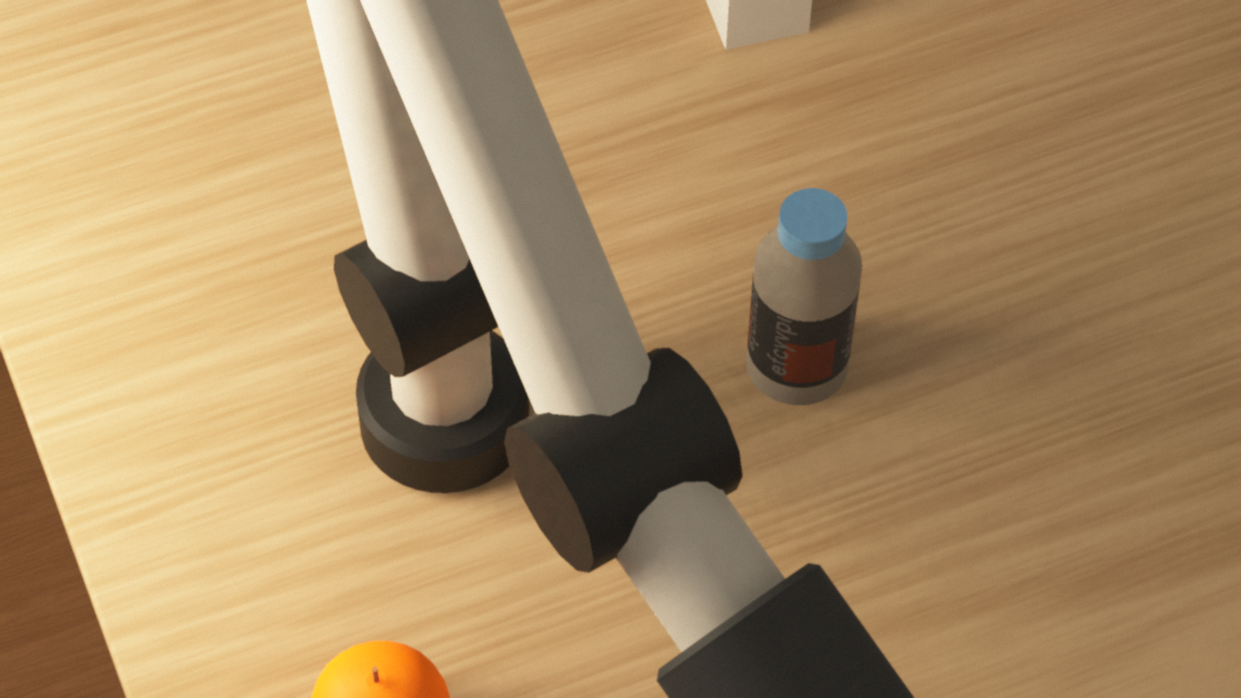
How far into the scene is the bottle at pixel (804, 301), counting from the camera?
1) 217 centimeters
2) 122 centimeters
3) 39 centimeters
4) 69 centimeters
=> 2)
closest to cam between the point at (130, 477) and the point at (600, 436)?
1) the point at (600, 436)
2) the point at (130, 477)
=> 1)
Which object has the greater depth, the point at (704, 377) or the point at (850, 680)?
1) the point at (850, 680)
2) the point at (704, 377)
=> 2)
